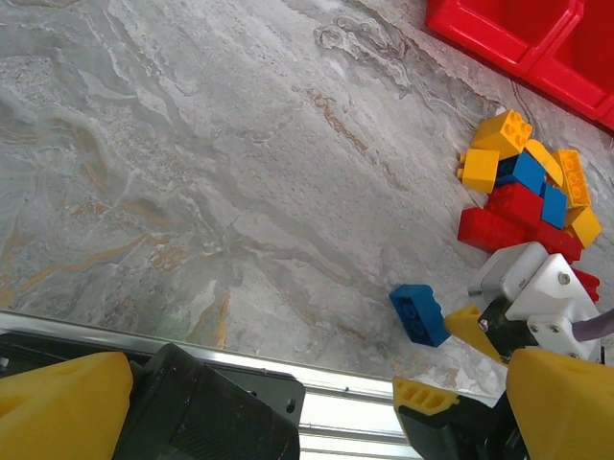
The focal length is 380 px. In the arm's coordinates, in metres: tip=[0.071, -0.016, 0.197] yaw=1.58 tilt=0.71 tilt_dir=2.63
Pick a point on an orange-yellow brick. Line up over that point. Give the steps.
Orange-yellow brick: at (574, 187)
Where the gripper would land: (213, 317)
Offset right in the picture: about 0.375 m
Offset up in the picture: about 0.129 m
Picture right, in the arm's axes = (cos(yaw), sin(yaw)) = (cos(1.58), sin(1.58)) = (-0.009, 1.000)
Picture up, in the arm's axes = (-sin(yaw), cos(yaw)) = (-1.000, -0.009)
Move = offset right * picture right + offset up * picture up = 0.375 * (-0.009, 1.000) + 0.129 * (-1.000, -0.009) = (-0.132, 0.374) m
Goal = tip + move = (0.071, -0.016) + (-0.132, 0.374) = (-0.061, 0.358) m
Distance to move = sqrt((-0.132)^2 + 0.374^2) = 0.397 m
Already lined up (within 0.02 m)? 0.397 >= 0.02, so no
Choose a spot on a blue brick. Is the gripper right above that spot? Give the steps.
Blue brick: at (414, 304)
Where the gripper would land: (213, 317)
Offset right in the picture: about 0.152 m
Offset up in the picture: about 0.009 m
Picture right, in the arm's axes = (cos(yaw), sin(yaw)) = (cos(1.58), sin(1.58)) = (-0.009, 1.000)
Picture up, in the arm's axes = (-sin(yaw), cos(yaw)) = (-1.000, -0.009)
Move = offset right * picture right + offset up * picture up = 0.152 * (-0.009, 1.000) + 0.009 * (-1.000, -0.009) = (-0.010, 0.152) m
Goal = tip + move = (0.071, -0.016) + (-0.010, 0.152) = (0.061, 0.136) m
Distance to move = sqrt((-0.010)^2 + 0.152^2) = 0.152 m
Lined up (within 0.02 m)? 0.152 >= 0.02, so no
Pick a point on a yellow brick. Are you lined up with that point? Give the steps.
Yellow brick: at (504, 133)
Where the gripper would land: (213, 317)
Offset right in the picture: about 0.255 m
Offset up in the picture: about 0.164 m
Picture right, in the arm's axes = (cos(yaw), sin(yaw)) = (cos(1.58), sin(1.58)) = (-0.009, 1.000)
Picture up, in the arm's axes = (-sin(yaw), cos(yaw)) = (-1.000, -0.009)
Move = offset right * picture right + offset up * picture up = 0.255 * (-0.009, 1.000) + 0.164 * (-1.000, -0.009) = (-0.166, 0.254) m
Goal = tip + move = (0.071, -0.016) + (-0.166, 0.254) = (-0.095, 0.238) m
Distance to move = sqrt((-0.166)^2 + 0.254^2) = 0.303 m
Lined up (within 0.02 m)? 0.303 >= 0.02, so no
